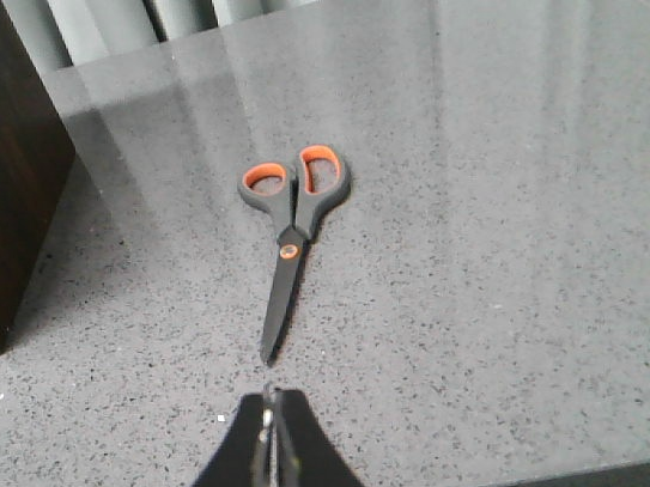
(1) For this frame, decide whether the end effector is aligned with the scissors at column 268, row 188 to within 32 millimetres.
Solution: yep
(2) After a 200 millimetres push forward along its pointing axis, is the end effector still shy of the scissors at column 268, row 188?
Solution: yep
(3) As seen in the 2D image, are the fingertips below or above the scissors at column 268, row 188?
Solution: below
